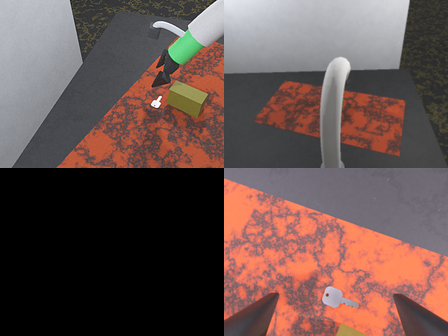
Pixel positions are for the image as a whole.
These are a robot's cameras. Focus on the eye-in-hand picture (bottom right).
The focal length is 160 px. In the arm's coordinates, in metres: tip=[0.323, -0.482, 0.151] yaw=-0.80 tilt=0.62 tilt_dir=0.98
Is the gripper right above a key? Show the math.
Key: at (336, 298)
Where the gripper would land if lowered straight down: (347, 287)
Gap right in the image ≈ -0.013 m
Gap up in the image ≈ -0.013 m
Image right, in the arm's axes = (cos(yaw), sin(yaw)) = (cos(-0.80), sin(-0.80)) = (0.697, -0.717)
Image up, in the arm's axes = (-sin(yaw), cos(yaw)) = (0.717, 0.697)
Move = gap right × image right + gap up × image up = -0.013 × (0.697, -0.717) + (-0.013) × (0.717, 0.697) = (-0.018, 0.000) m
Goal = tip + move = (0.323, -0.482) + (-0.018, 0.000) = (0.305, -0.482) m
Length of the move = √((-0.018)² + 0.000²) = 0.018 m
Lined up (within 0.02 m)? 0.018 < 0.02, so yes
